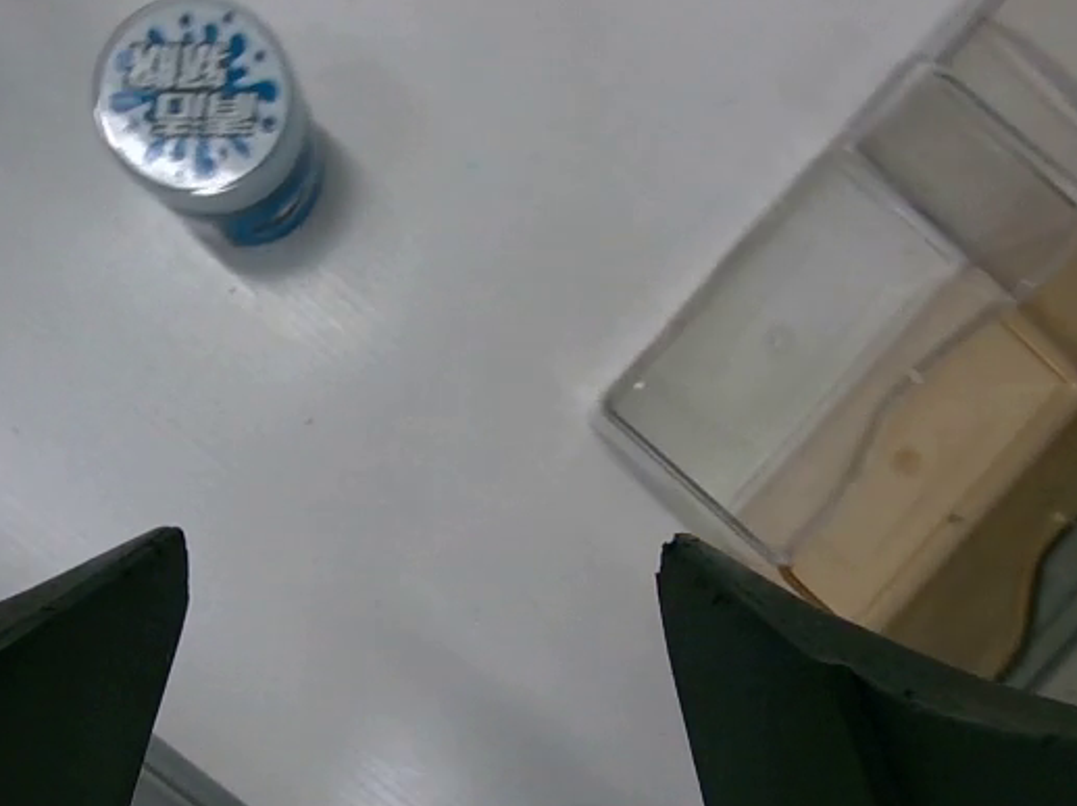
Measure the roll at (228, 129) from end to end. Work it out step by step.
True span: about 8.5 cm
Endpoints: (122, 23), (309, 210)
Span in pixels = sqrt((309 - 122)^2 + (210 - 23)^2) = 264 px
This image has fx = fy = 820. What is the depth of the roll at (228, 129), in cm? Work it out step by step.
Distance = focal length * true span / span in pixels = 820 * 8.5 / 264 = 26.4 cm
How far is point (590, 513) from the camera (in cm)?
33.0
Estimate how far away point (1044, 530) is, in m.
0.332
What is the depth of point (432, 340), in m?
0.327
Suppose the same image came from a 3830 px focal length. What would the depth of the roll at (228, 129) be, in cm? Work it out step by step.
Distance = focal length * true span / span in pixels = 3830 * 8.5 / 264 = 123.3 cm
